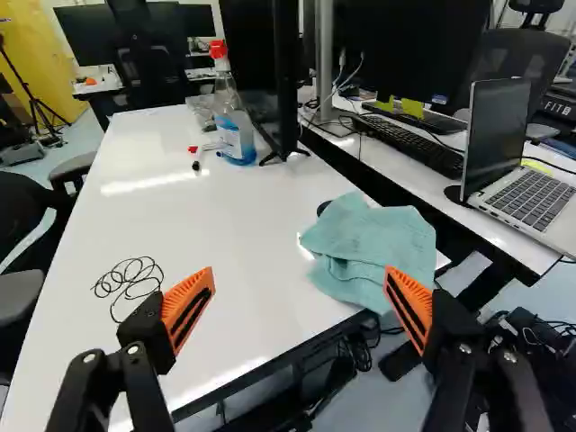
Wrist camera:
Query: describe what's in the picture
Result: Two black grippers with orange fingers reach over a white table with a teal cloth, a coil of thin black cord and a spray bottle, with monitors and a laptop around it.
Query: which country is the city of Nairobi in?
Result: Nairobi is in Kenya.
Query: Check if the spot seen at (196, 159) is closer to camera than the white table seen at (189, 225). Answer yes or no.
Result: no
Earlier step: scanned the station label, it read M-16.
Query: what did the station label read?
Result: M-16
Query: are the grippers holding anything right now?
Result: No, neither gripper is holding anything, though the right one is close to the cloth.
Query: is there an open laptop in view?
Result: Yes, on the right.
